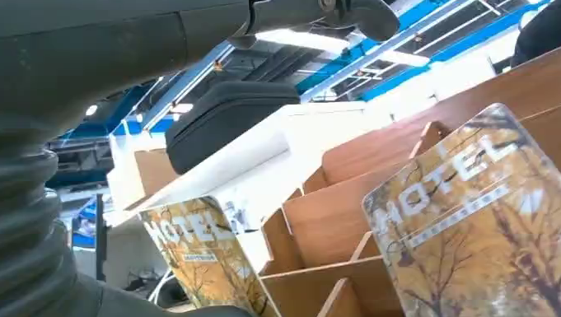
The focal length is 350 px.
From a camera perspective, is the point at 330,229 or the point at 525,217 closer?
the point at 525,217

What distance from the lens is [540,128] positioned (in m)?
0.126

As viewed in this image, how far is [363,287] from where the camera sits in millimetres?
118

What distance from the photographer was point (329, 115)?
544 millimetres

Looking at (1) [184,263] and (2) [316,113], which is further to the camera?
(2) [316,113]

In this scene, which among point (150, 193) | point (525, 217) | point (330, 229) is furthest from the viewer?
point (150, 193)

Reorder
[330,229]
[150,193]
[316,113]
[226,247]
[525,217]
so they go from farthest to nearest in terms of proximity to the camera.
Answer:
[150,193]
[316,113]
[330,229]
[226,247]
[525,217]

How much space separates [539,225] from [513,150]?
18 mm

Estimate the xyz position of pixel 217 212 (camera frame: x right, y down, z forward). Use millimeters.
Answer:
(-19, 16, 108)

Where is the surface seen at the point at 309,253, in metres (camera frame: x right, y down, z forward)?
(0.019, 0.060, 0.224)

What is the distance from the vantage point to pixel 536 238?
0.077 metres

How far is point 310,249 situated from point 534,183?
0.159m

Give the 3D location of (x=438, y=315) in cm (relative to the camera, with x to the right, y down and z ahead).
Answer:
(4.2, 4.2, 9.1)

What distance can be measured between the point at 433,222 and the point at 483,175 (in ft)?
0.060

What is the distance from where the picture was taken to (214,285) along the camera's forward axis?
5.11 inches

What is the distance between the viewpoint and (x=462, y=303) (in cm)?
8.7

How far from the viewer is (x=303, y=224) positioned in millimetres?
224

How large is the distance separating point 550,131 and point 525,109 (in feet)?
0.181

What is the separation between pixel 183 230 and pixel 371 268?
0.214 ft

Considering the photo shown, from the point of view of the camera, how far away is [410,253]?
0.323ft

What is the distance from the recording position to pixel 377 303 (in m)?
0.115

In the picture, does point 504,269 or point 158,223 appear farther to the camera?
point 158,223
